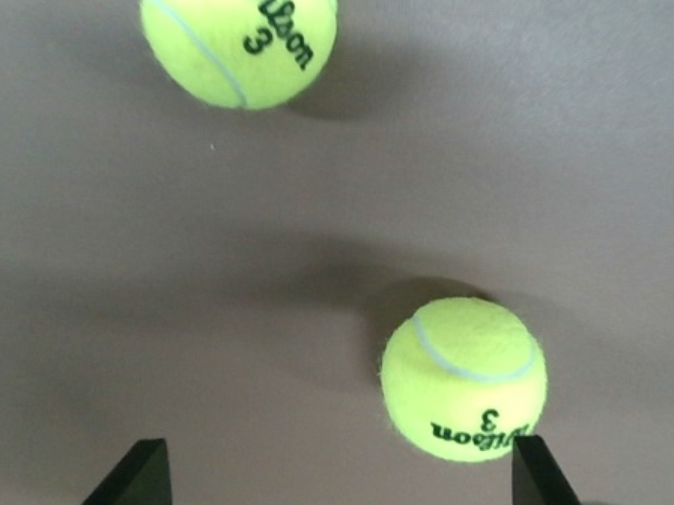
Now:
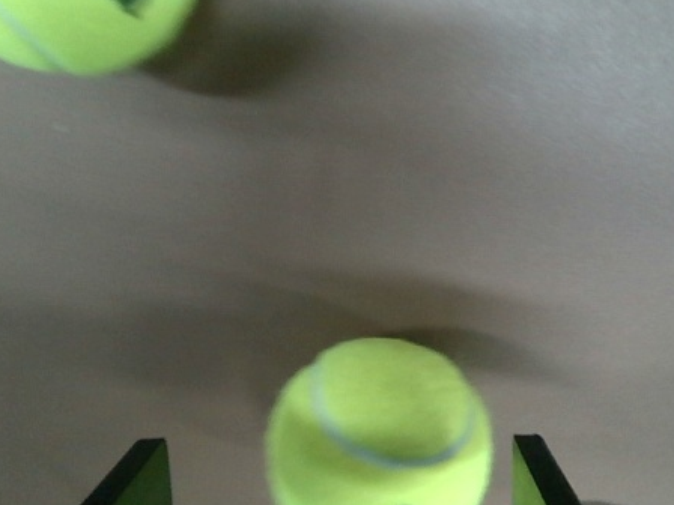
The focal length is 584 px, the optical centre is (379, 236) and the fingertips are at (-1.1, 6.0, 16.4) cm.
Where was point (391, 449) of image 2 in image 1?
[482, 368]
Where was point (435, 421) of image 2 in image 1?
[510, 350]
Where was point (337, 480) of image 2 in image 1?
[442, 393]
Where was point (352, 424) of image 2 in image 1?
[452, 352]
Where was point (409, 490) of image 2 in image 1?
[496, 397]
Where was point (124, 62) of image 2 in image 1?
[285, 99]
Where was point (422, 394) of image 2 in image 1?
[499, 332]
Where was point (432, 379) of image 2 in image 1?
[505, 322]
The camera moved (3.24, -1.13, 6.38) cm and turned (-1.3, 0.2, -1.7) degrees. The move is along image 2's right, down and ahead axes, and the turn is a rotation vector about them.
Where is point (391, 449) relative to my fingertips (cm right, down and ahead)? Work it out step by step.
Same point in image 1: (482, 368)
Lens distortion: small
With the camera's turn undone = (482, 368) rotated by (1.3, -0.2, 1.7) degrees = (476, 357)
Disparity in y = 357 - 449 = -92 px
Pixels from centre = 357 - 236 = 121 px
Depth = (focal length * move down - pixels from centre * move ahead) / disparity = (584 * (-1.13) - 121 * 6.38) / (-92) = (-659.92 - 771.98) / (-92) = -1431.9 / (-92) = 15.6 cm
Right of the camera = (x - centre x) * depth / focal length = (391 - 379) * 15.6 / 584 = 0.3 cm
Down from the camera = (y - centre y) * depth / focal length = (449 - 236) * 15.6 / 584 = 5.7 cm
From the fingertips = (right, down, depth) - fingertips = (0.3, 5.7, 15.6) - (-1.1, 6.0, 16.4) = (1.4, -0.3, -0.8) cm
Between the fingers? yes
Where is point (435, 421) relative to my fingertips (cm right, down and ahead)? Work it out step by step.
Same point in image 1: (510, 350)
Lens distortion: small
With the camera's turn undone = (510, 350) rotated by (1.3, -0.2, 1.7) degrees = (504, 340)
Disparity in y = 340 - 421 = -81 px
Pixels from centre = 340 - 236 = 104 px
Depth = (focal length * move down - pixels from centre * move ahead) / disparity = (584 * (-1.13) - 104 * 6.38) / (-81) = (-659.92 - 663.52) / (-81) = -1323.44 / (-81) = 16.3 cm
Right of the camera = (x - centre x) * depth / focal length = (435 - 379) * 16.3 / 584 = 1.6 cm
Down from the camera = (y - centre y) * depth / focal length = (421 - 236) * 16.3 / 584 = 5.2 cm
From the fingertips = (right, down, depth) - fingertips = (1.6, 5.2, 16.3) - (-1.1, 6.0, 16.4) = (2.7, -0.8, -0.1) cm
Between the fingers? maybe
